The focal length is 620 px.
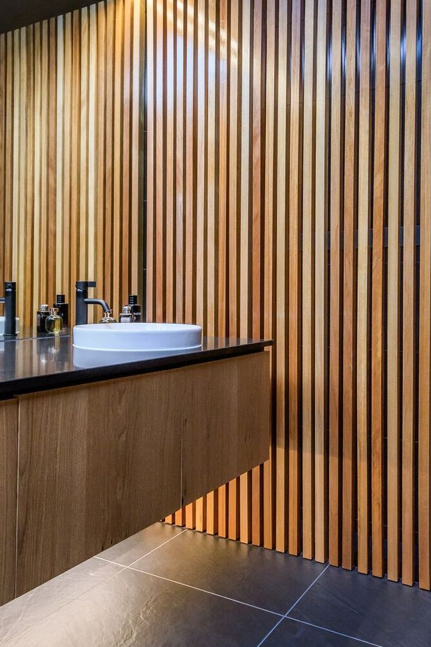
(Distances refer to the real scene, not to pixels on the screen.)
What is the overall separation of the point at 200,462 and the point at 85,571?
83cm

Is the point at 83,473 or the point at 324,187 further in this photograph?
the point at 324,187

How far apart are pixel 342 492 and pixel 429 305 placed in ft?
2.84

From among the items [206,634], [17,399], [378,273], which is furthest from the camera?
[378,273]

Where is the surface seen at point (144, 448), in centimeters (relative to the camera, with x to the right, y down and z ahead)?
(-21, 36, 183)

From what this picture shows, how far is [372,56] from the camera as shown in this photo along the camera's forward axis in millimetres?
2499

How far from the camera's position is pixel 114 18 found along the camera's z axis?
294cm

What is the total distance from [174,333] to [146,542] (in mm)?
1314

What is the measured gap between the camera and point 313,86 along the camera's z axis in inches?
103

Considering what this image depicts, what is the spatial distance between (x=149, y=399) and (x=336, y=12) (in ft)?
5.99

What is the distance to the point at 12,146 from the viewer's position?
93.3 inches

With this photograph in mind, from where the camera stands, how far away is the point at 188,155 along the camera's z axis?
2913mm

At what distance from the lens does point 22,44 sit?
2.40m

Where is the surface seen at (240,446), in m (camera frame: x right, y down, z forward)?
(0.09, 0.46, 2.43)

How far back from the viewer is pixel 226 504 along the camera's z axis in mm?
2976

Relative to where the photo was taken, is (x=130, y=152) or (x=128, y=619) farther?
(x=130, y=152)

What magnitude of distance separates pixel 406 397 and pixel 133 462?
4.06ft

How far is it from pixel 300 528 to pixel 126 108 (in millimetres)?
2111

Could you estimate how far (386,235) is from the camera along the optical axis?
254cm

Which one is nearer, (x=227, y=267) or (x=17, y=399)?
(x=17, y=399)

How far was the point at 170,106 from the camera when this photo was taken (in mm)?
2923

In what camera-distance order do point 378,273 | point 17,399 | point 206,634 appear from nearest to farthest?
point 17,399
point 206,634
point 378,273

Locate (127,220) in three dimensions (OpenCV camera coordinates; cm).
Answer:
(-44, -52, 302)
